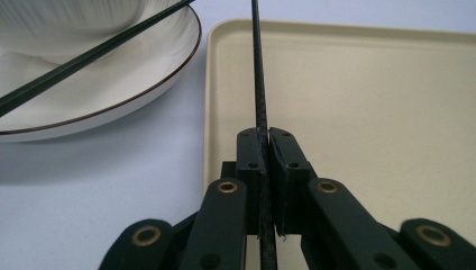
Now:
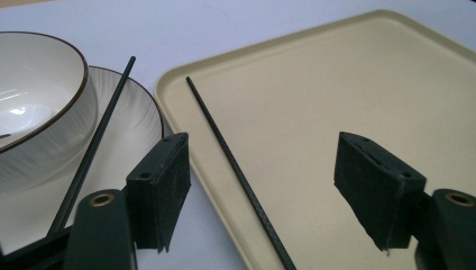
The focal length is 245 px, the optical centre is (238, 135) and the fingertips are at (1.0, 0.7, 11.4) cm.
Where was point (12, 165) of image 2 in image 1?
[18, 10]
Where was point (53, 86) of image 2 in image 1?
out of view
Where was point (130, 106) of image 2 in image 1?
[179, 35]
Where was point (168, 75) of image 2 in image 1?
[234, 26]
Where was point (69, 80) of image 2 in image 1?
out of view
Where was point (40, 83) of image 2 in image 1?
out of view
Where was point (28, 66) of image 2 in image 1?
out of view
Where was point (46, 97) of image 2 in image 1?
out of view
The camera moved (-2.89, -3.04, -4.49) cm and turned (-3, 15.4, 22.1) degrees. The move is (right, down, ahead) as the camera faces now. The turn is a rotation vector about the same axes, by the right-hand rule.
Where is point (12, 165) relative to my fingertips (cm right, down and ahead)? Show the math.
Match in image 1: (18, 10)
Lens distortion: small
Without the rotation = (18, 10) rotated by (3, -15.4, -22.1) degrees = (-209, 88)
Disparity in x = -209 - 12 = -221 px
Pixels from centre = -209 - 238 = -447 px
Depth = (focal length · move right - pixels from centre · move ahead) / disparity = (245 · (-2.89) - (-447) · (-4.49)) / (-221) = (-708.05 - 2007.03) / (-221) = -2715.08 / (-221) = 12.3 cm
Right of the camera ≈ -11.5 cm
Down from the camera ≈ 1.6 cm
From the fingertips = (right, down, depth) - fingertips = (-11.5, 1.6, 12.3) - (1.0, 0.7, 11.4) = (-12.5, 0.9, 0.9) cm
Between the fingers? no
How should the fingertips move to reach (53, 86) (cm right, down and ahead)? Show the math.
Match in image 1: out of view, so can't triangulate
Estimated depth ≈ 18.7 cm
Right of the camera ≈ -14.3 cm
Down from the camera ≈ -3.8 cm
From the fingertips = (right, down, depth) - fingertips = (-14.3, -3.8, 18.7) - (1.0, 0.7, 11.4) = (-15.3, -4.5, 7.3) cm
Between the fingers? no
